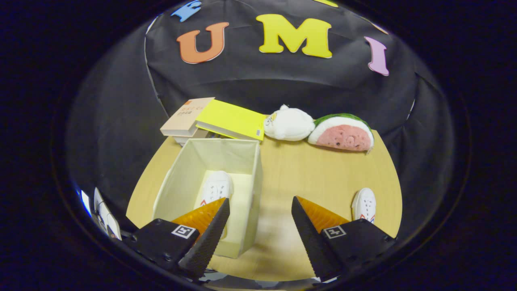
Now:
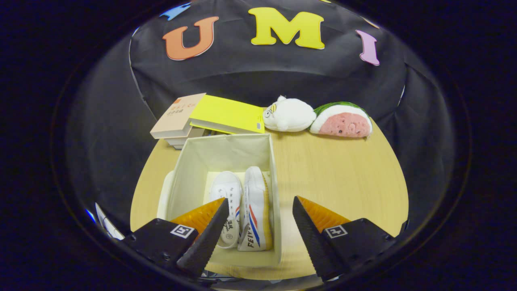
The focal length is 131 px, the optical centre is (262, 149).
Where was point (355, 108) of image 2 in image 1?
[355, 121]
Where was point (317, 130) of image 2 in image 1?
[315, 141]
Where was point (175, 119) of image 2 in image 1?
[183, 120]
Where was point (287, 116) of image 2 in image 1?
[285, 125]
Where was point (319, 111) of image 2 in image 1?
[318, 122]
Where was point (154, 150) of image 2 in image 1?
[162, 145]
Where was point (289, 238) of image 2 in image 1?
[266, 240]
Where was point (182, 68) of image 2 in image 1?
[195, 71]
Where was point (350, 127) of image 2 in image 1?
[349, 140]
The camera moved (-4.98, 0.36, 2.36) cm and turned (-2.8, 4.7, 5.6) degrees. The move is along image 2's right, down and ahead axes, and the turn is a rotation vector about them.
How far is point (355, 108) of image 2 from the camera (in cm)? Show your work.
Match in image 1: (355, 121)
Lens distortion: too large to triangulate
Estimated depth ~ 37.7 cm
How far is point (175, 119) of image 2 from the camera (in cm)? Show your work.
Match in image 1: (183, 120)
Lens distortion: too large to triangulate
Estimated depth ~ 37.0 cm
